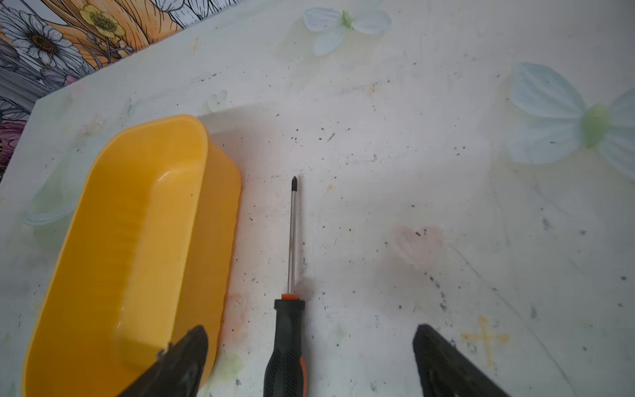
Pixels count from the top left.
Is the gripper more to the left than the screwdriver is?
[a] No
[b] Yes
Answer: [a]
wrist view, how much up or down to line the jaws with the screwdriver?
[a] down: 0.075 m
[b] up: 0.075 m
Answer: [a]
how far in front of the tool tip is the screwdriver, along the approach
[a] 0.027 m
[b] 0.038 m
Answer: [a]
